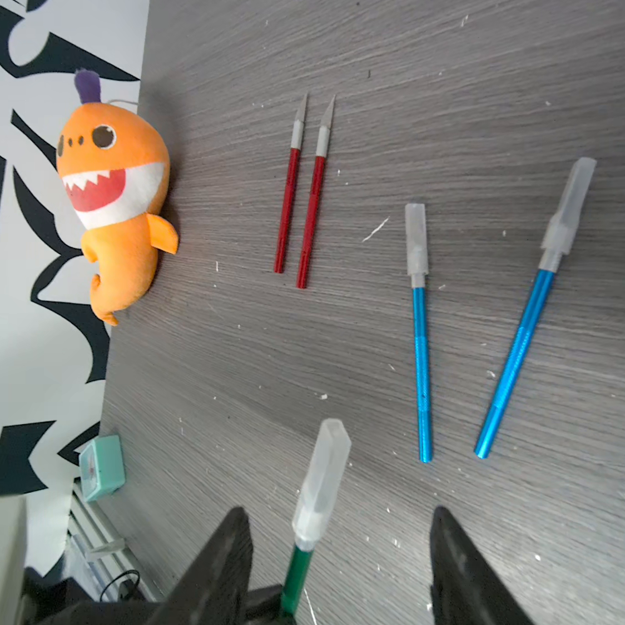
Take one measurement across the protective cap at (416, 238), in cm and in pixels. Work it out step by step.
Real size ≈ 4.8 cm
Opposite edges: (415, 204), (418, 287)
Size in the image = √((418 − 415)² + (287 − 204)²) = 83 px
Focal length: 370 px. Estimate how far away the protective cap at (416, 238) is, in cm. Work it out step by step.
Distance = focal length × real size / size in the image = 370 × 4.8 / 83 = 21.4 cm
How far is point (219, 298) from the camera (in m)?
0.37
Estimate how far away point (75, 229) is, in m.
0.55
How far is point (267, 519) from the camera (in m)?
0.31
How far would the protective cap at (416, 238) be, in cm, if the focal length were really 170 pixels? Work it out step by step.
Distance = focal length × real size / size in the image = 170 × 4.8 / 83 = 9.8 cm
